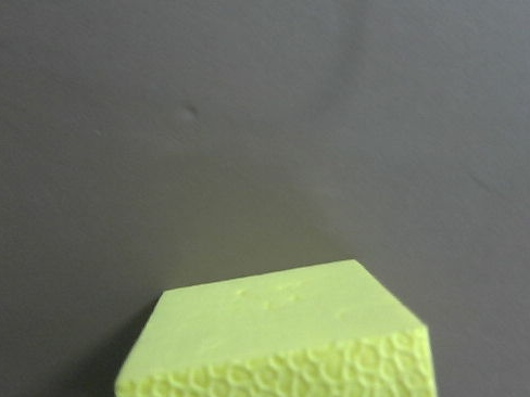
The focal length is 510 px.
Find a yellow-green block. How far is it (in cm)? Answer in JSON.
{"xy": [286, 361], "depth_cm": 9.7}
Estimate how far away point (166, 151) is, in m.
0.155
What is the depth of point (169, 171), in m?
0.156
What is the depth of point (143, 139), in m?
0.155
